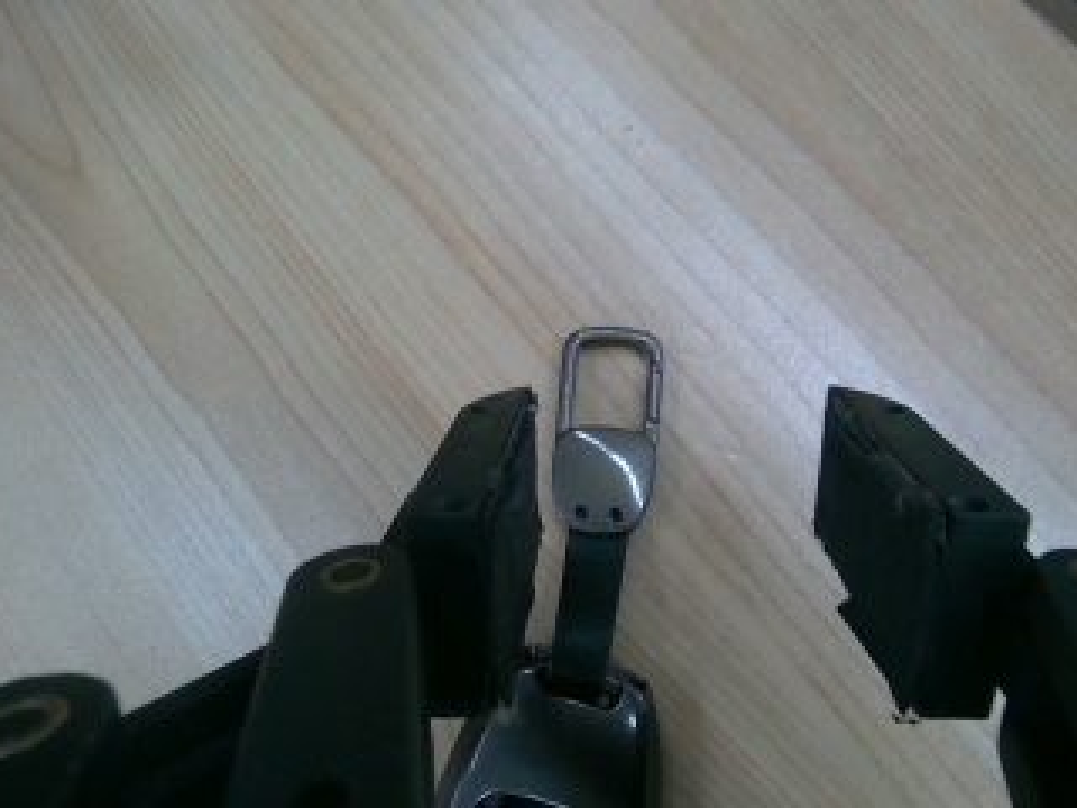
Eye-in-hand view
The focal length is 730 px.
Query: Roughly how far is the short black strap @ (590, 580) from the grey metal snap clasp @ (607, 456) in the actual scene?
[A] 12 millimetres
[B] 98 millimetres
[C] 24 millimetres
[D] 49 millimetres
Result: [C] 24 millimetres
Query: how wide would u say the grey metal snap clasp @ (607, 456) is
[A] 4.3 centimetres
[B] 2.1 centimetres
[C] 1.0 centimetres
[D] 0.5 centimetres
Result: [B] 2.1 centimetres
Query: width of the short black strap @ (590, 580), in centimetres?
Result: 1.0 centimetres
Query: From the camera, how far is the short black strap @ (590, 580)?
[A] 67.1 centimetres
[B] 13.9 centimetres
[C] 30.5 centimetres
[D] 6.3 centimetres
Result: [B] 13.9 centimetres
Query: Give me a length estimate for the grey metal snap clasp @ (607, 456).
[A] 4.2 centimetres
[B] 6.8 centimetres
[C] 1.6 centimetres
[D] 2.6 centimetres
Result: [A] 4.2 centimetres
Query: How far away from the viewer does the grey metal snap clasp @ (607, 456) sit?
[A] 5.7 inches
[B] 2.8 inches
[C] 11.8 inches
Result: [A] 5.7 inches
